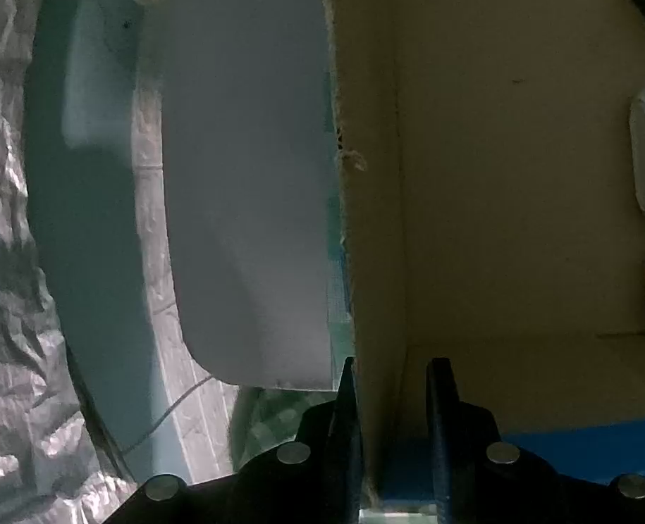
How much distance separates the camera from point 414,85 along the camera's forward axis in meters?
0.174

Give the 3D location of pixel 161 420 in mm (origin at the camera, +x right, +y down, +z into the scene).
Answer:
(-251, 236, 600)

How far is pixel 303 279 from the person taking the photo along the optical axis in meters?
0.206

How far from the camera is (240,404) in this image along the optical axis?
832mm

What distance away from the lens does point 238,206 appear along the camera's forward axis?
208 mm

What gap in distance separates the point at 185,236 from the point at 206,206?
0.82 inches

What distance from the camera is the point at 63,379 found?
271 mm

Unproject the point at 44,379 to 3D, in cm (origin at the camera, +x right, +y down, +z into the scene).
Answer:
(-21.3, 8.5, 26.9)

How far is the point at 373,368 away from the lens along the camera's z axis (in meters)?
0.100

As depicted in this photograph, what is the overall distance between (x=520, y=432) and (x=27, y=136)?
0.432m

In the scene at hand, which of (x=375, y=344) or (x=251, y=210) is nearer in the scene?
(x=375, y=344)

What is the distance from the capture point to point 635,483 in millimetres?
56

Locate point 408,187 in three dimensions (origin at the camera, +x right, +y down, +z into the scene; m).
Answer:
(0.036, -0.032, 0.181)

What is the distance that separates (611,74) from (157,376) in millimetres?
634

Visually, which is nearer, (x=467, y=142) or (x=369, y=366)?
(x=369, y=366)

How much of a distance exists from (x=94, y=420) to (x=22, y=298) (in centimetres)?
10.6

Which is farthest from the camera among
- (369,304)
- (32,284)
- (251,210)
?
(32,284)

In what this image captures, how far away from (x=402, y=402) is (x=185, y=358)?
0.593 meters

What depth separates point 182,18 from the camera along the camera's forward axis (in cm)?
20.1

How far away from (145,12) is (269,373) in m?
0.514

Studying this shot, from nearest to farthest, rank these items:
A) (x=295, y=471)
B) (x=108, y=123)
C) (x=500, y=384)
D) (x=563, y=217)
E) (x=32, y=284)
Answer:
(x=295, y=471)
(x=500, y=384)
(x=563, y=217)
(x=32, y=284)
(x=108, y=123)

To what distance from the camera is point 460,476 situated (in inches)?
2.84

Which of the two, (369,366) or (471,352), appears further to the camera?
(471,352)
